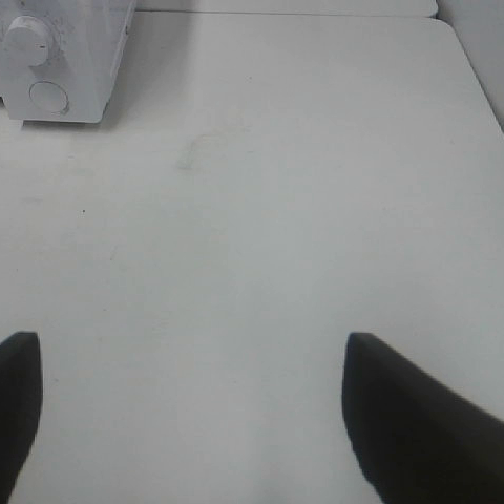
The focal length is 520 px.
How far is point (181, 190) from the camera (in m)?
0.463
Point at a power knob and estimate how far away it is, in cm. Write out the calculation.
Location: (27, 41)
Edge pixels: (15, 60), (43, 22)
Size in the image = sqrt((43 - 15)^2 + (60 - 22)^2) = 47 px
True size: about 4.1 cm
Depth = focal length * true size / size in the image = 520 * 4.1 / 47 = 45.4 cm
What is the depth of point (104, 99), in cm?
51.6
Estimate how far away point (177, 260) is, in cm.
41.2
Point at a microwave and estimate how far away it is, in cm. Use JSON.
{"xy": [43, 55], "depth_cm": 44.2}
